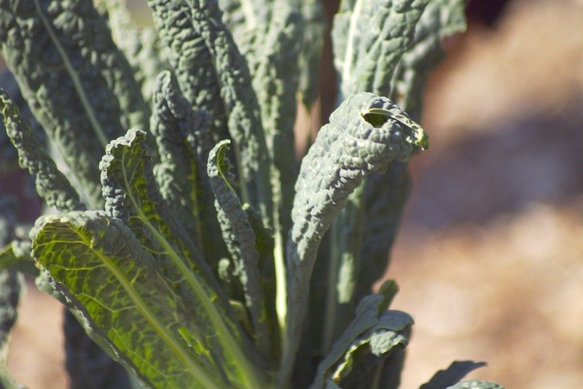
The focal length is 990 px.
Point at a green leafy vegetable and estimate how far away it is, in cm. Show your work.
Position in the image: (336, 187)
Opposite edges: (281, 373), (377, 97)
Span in pixels = √((377 - 281)² + (373 - 97)²) = 292 px
Actual span ≈ 18.0 cm
Distance = focal length · actual span / span in pixels = 990 · 18.0 / 292 = 61.0 cm
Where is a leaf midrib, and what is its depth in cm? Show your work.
Position in the image: (195, 286)
Opposite edges: (112, 152), (256, 387)
Span in pixels = √((256 - 112)² + (387 - 152)²) = 276 px
Actual span ≈ 19.7 cm
Distance = focal length · actual span / span in pixels = 990 · 19.7 / 276 = 70.7 cm
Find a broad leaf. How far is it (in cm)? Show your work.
Position in the image: (122, 297)
Opposite edges: (53, 217), (209, 386)
Span in pixels = √((209 - 53)² + (386 - 217)²) = 230 px
Actual span ≈ 15.2 cm
Distance = focal length · actual span / span in pixels = 990 · 15.2 / 230 = 65.4 cm
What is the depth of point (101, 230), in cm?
60.2
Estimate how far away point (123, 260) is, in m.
0.642
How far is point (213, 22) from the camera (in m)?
0.714
